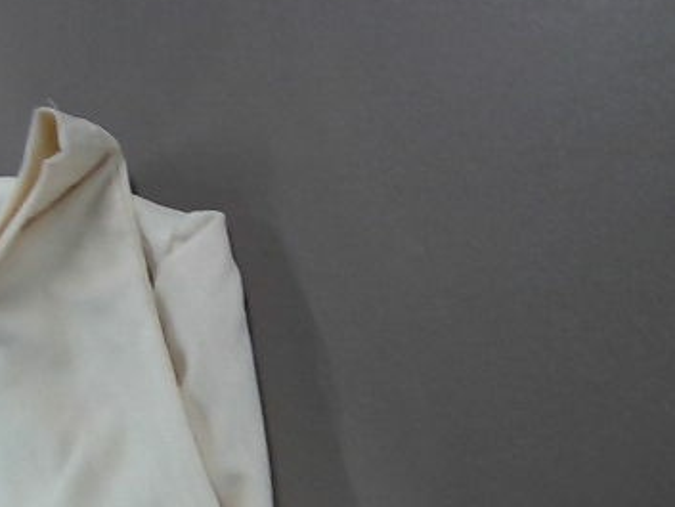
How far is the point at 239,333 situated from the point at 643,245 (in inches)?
4.04

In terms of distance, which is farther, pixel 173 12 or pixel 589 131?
pixel 173 12

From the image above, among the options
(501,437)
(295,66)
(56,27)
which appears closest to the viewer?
(501,437)

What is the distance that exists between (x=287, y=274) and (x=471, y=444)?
0.215ft

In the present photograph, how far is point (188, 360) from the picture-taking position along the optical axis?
0.23 meters

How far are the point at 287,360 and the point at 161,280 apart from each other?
0.134ft

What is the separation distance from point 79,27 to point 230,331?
0.11 m

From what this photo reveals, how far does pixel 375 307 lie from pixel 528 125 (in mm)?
60

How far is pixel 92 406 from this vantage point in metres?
0.24

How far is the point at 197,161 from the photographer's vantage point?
254 mm

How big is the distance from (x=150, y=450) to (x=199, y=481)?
0.054 feet

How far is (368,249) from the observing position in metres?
0.24

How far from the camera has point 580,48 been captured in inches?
9.03

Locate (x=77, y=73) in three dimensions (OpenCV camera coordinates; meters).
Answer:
(-0.080, -0.056, 0.269)

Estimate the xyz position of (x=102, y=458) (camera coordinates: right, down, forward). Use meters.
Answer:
(-0.065, 0.056, 0.237)

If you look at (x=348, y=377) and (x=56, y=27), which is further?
(x=56, y=27)

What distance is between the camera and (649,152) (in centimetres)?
22.2

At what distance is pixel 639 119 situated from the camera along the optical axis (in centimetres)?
22.4

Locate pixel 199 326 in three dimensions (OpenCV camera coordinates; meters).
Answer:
(-0.037, 0.019, 0.234)

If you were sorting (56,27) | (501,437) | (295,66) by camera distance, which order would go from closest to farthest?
(501,437) → (295,66) → (56,27)

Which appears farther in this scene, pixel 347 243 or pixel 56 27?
pixel 56 27

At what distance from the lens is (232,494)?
228 mm

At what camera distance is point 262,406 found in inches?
9.50
